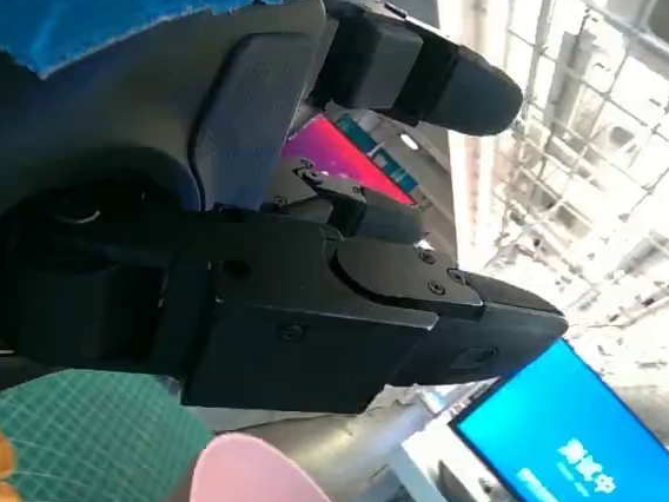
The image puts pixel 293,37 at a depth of 0.066 m.
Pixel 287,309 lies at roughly 0.061 m from the camera.
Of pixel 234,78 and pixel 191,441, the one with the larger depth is pixel 191,441.
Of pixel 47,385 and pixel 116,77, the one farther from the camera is pixel 47,385.
